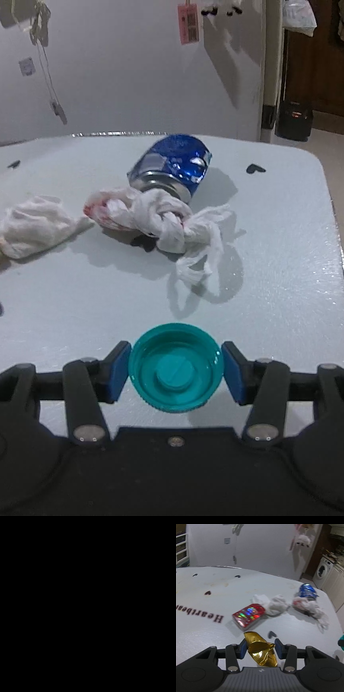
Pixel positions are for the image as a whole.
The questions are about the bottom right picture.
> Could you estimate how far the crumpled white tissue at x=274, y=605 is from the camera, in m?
0.293 m
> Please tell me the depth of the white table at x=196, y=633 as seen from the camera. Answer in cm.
22.2 cm
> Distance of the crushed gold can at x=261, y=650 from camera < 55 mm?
no
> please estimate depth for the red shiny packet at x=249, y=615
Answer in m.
0.264 m
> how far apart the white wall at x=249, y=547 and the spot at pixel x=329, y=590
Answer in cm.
190.7 cm
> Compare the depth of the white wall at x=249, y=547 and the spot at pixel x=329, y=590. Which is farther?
the spot at pixel x=329, y=590
